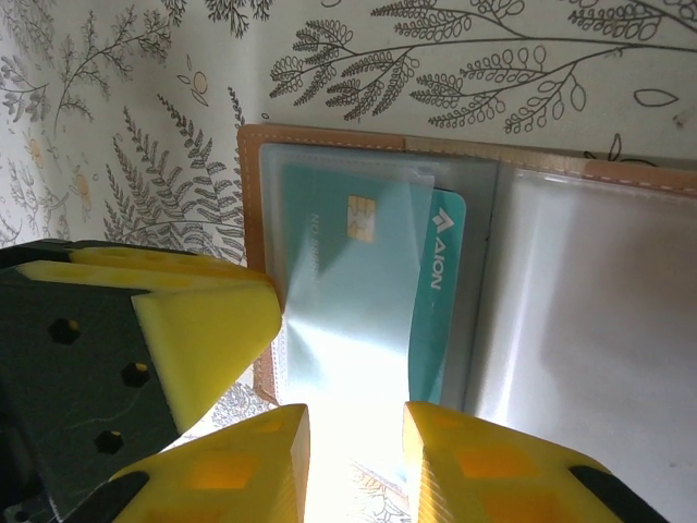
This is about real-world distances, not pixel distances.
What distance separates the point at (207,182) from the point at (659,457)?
0.157m
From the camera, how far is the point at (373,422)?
0.128m
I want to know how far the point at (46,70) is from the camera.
0.216m
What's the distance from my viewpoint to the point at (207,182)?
0.162m
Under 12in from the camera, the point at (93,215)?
yes
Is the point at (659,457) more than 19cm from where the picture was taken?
no
